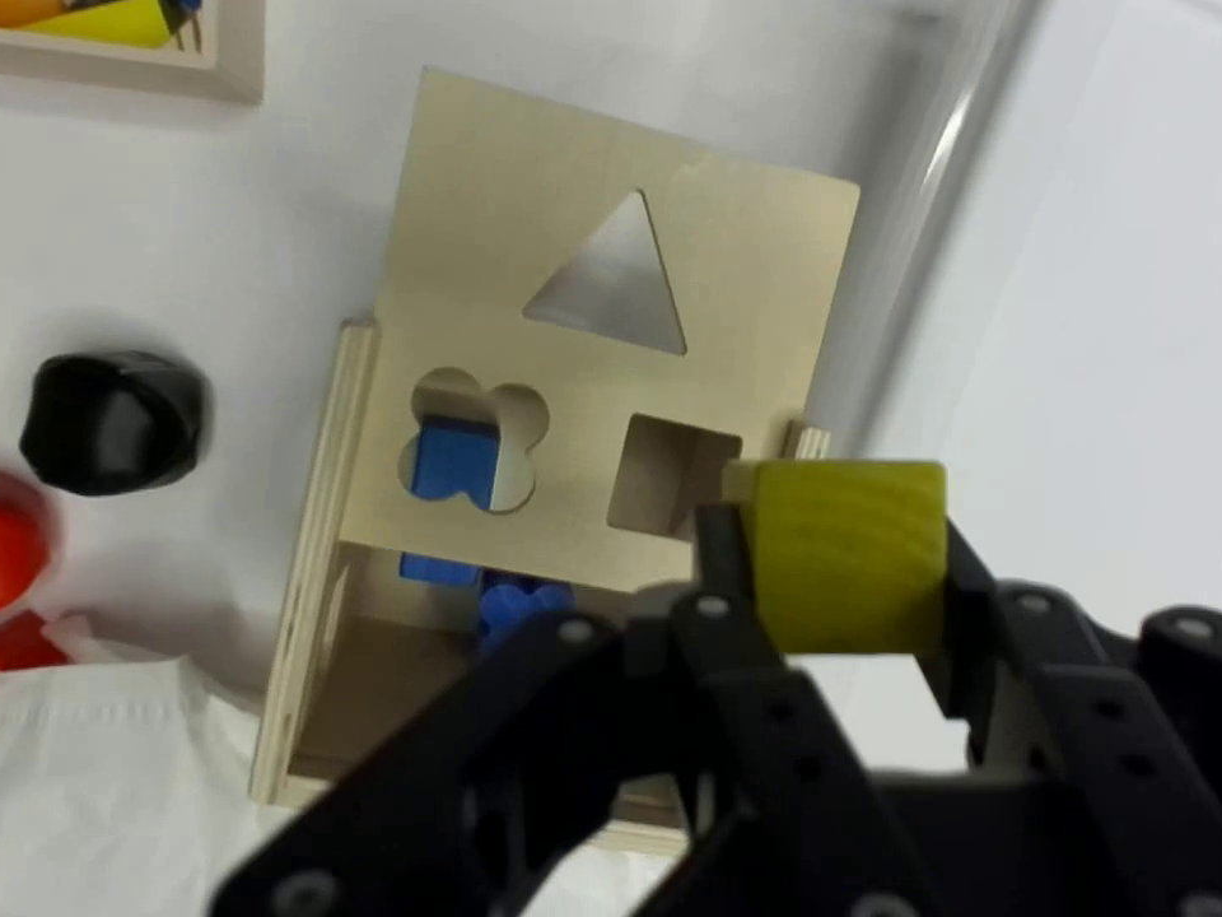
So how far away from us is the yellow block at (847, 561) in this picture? 0.15 meters
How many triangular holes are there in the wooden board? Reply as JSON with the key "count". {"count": 1}
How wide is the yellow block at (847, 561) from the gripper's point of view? 0.03 meters
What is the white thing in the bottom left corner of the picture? A crumpled white bag or cloth
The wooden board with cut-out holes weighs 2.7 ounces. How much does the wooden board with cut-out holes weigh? 2.7 ounces
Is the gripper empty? No, the gripper is holding something.
